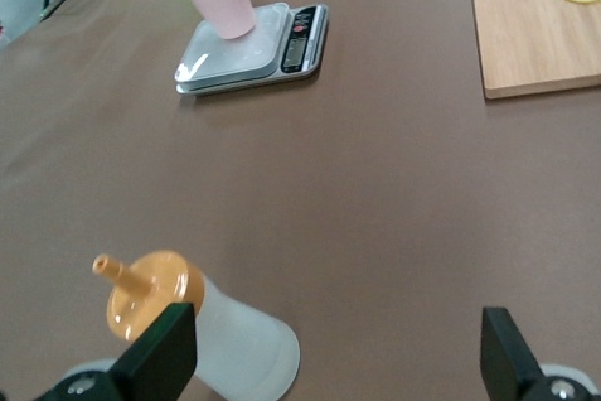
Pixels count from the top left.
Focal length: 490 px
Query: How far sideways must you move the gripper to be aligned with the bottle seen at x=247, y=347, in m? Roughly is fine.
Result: Left by 0.08 meters
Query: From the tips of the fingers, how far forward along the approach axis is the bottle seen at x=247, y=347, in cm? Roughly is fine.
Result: 16 centimeters
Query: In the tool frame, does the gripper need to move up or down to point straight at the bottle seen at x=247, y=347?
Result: Down
